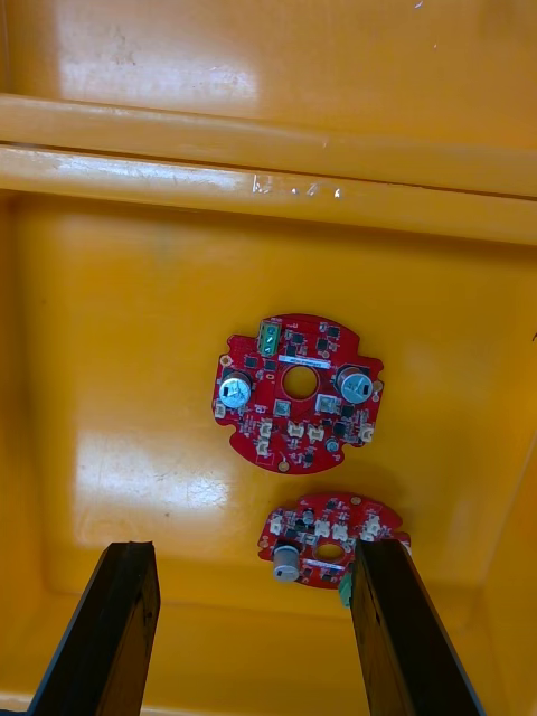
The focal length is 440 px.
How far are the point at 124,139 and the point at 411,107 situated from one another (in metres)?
0.134

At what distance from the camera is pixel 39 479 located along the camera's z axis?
0.924 feet

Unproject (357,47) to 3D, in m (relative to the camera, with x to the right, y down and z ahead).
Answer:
(0.045, -0.135, 0.196)

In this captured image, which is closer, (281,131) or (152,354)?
(281,131)

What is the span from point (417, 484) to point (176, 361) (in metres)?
0.165

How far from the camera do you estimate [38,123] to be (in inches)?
5.96

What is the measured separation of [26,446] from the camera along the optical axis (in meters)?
0.268

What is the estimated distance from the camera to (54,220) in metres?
0.227

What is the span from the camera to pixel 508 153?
0.491 feet

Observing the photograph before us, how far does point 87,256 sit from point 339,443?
0.170 meters

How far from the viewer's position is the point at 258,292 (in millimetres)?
234

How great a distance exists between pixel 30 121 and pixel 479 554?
0.340 metres

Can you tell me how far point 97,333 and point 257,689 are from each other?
241mm

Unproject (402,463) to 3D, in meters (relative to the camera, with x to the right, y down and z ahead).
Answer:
(0.087, 0.071, 0.265)

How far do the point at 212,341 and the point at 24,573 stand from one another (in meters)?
0.205

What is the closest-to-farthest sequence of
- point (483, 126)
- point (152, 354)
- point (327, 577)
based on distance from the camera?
point (483, 126), point (152, 354), point (327, 577)

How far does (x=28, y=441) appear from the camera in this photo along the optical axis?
10.59 inches

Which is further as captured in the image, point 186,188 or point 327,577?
point 327,577

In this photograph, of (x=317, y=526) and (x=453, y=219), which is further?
(x=317, y=526)

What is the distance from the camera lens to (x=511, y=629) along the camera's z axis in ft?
0.870

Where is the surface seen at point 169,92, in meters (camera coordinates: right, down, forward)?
(-0.042, -0.120, 0.205)

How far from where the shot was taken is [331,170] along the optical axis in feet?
0.505

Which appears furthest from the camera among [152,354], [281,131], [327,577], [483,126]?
[327,577]
